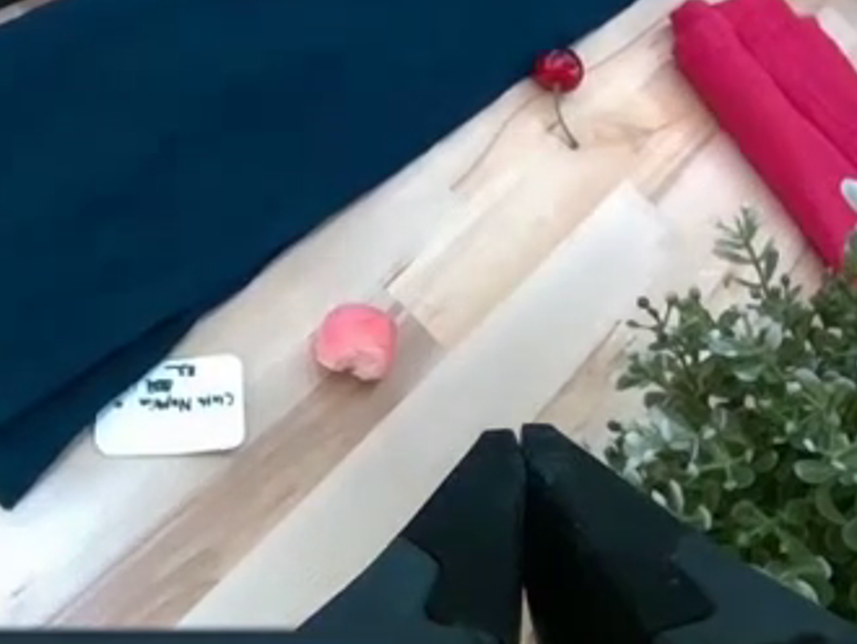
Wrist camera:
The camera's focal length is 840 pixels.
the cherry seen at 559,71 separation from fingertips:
35 cm.
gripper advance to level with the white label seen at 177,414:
17 cm.
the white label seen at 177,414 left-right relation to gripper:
Left.
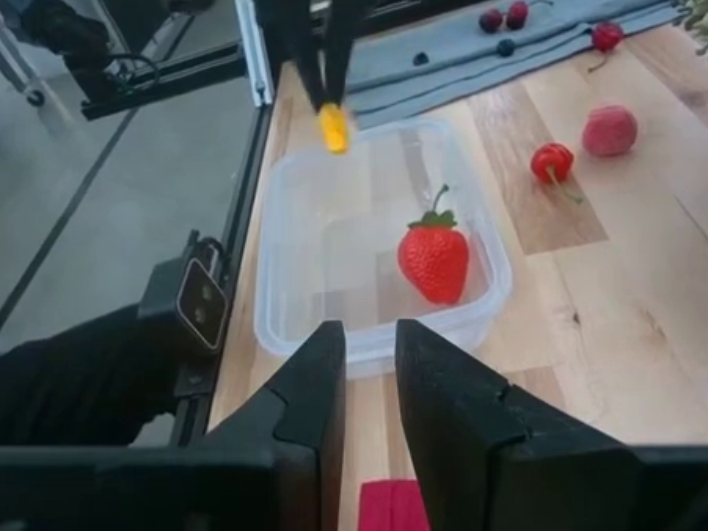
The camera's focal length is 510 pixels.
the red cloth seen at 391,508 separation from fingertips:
12 cm.
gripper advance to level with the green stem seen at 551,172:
22 cm.
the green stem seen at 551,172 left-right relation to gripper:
Right.
